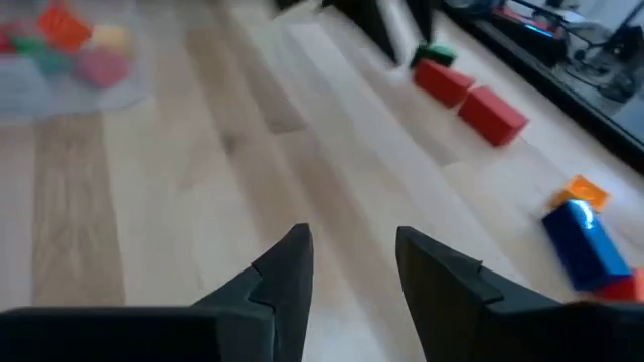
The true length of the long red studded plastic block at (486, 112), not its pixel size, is 6.3 cm.
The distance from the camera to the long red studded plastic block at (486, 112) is 33.5 cm.
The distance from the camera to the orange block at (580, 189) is 28.9 cm.
